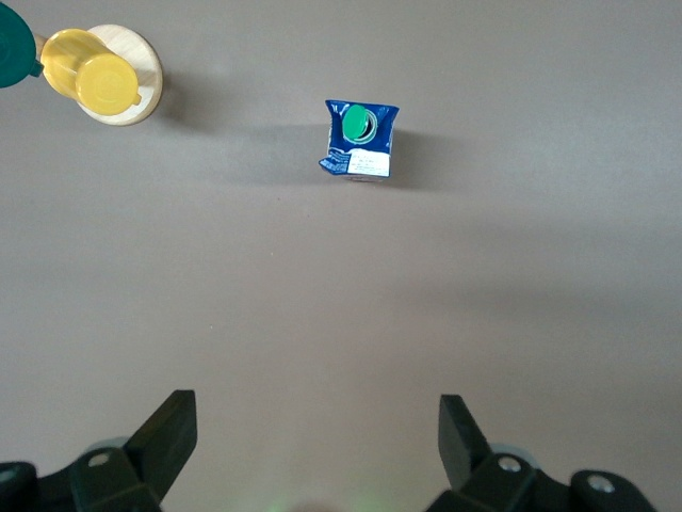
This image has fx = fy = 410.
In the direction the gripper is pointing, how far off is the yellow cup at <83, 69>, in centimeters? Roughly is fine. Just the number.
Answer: 28
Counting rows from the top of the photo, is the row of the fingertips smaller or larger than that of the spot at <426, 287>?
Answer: larger
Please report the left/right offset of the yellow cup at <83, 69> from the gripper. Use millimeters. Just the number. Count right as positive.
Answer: -258
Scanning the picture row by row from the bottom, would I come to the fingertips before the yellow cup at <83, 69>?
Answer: yes
